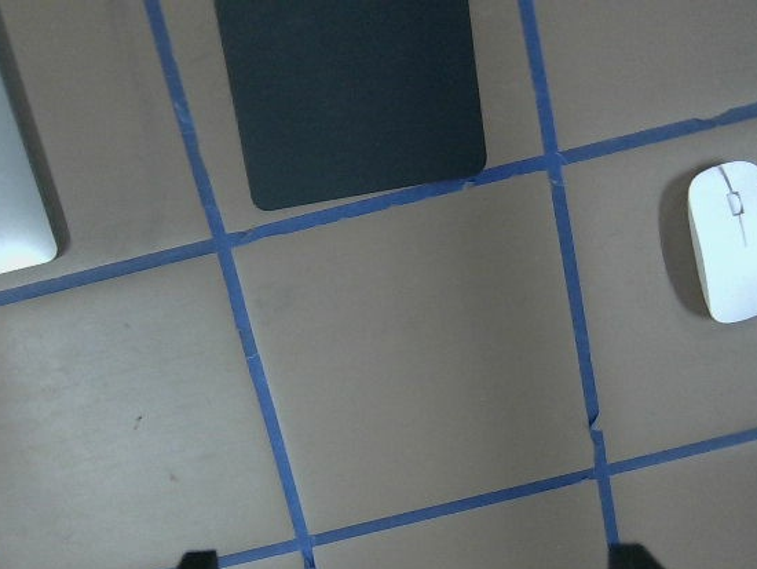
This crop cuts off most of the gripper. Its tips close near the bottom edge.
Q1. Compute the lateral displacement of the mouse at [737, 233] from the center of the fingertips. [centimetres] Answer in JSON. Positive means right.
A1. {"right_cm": 24}

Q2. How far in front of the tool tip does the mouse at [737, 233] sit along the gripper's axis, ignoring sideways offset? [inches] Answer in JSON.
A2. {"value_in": 11}

